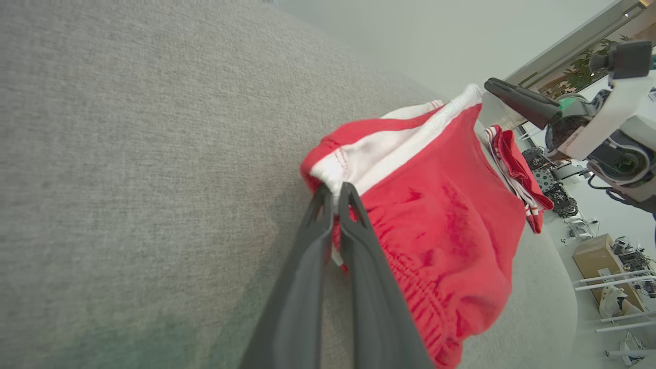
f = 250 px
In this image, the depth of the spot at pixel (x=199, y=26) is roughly 16.1 cm.
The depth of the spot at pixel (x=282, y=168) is 14.4 cm.
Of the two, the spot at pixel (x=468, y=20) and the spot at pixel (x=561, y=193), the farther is the spot at pixel (x=561, y=193).
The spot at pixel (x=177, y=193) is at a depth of 10.5 cm.
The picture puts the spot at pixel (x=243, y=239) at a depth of 11.2 cm.
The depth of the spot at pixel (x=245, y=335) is 9.6 cm.
